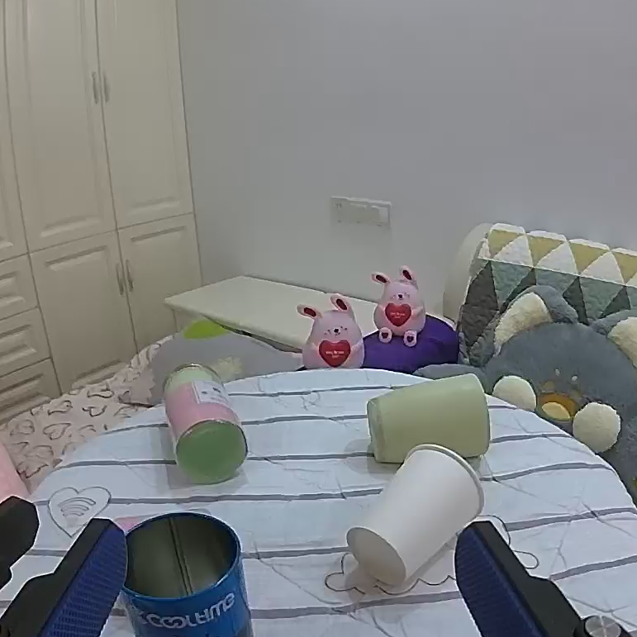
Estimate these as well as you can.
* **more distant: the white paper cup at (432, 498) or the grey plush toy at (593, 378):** grey plush toy
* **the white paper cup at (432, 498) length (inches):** 4.1
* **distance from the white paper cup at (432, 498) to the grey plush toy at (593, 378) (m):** 0.682
